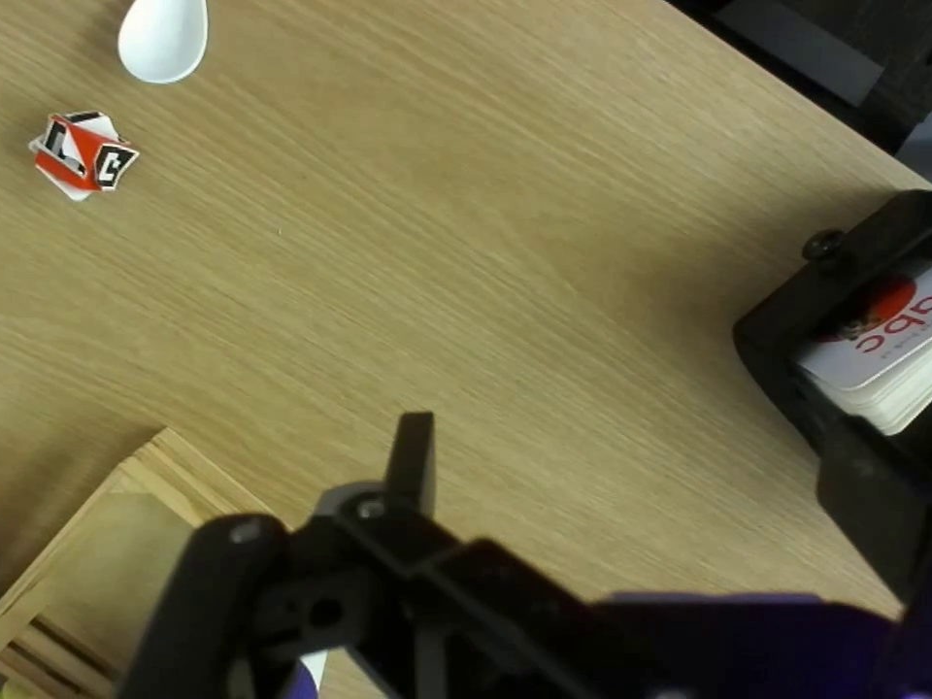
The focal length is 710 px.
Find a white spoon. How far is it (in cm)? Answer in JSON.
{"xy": [161, 42], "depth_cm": 39.2}
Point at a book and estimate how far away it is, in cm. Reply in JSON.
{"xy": [920, 321], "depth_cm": 34.9}
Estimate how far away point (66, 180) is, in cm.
38.3
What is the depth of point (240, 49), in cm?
40.2
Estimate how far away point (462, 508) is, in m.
0.47
